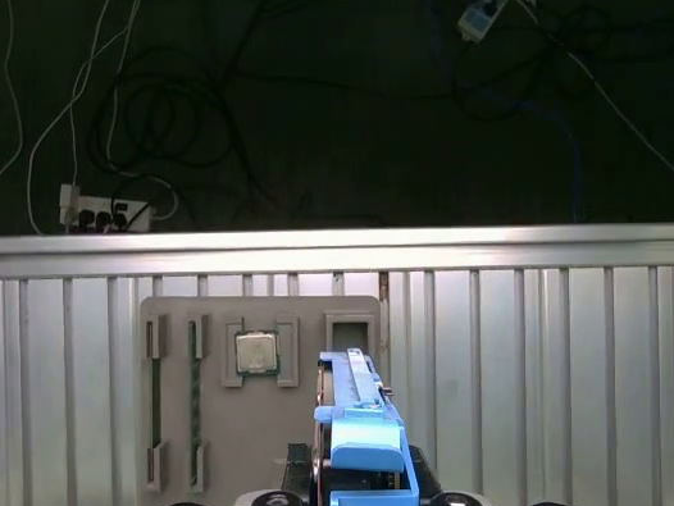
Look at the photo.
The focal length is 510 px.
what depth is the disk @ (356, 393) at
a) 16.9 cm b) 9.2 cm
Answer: a
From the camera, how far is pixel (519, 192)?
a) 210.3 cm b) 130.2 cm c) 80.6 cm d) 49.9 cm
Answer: b
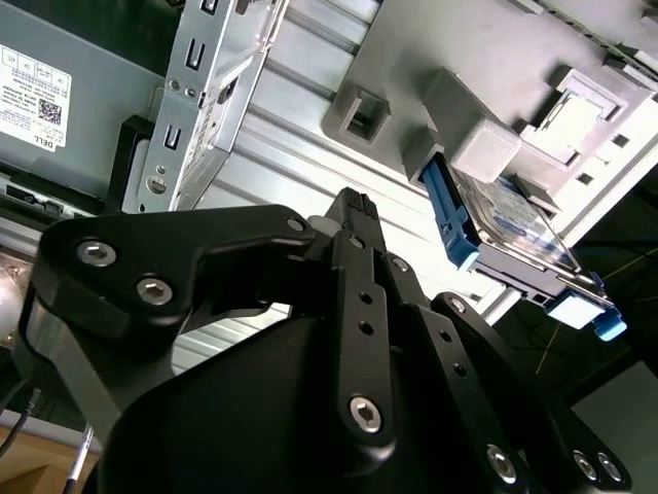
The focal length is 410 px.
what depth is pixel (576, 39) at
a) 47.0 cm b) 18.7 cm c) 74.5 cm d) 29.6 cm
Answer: d
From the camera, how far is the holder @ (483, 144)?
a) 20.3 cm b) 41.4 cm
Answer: a
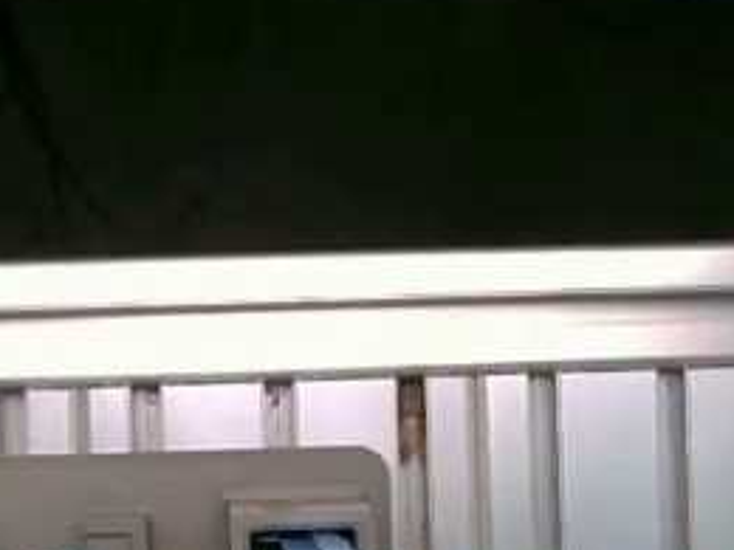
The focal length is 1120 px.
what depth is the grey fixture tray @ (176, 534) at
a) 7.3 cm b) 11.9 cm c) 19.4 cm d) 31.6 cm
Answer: d
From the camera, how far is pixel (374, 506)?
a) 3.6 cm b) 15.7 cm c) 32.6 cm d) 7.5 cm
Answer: c
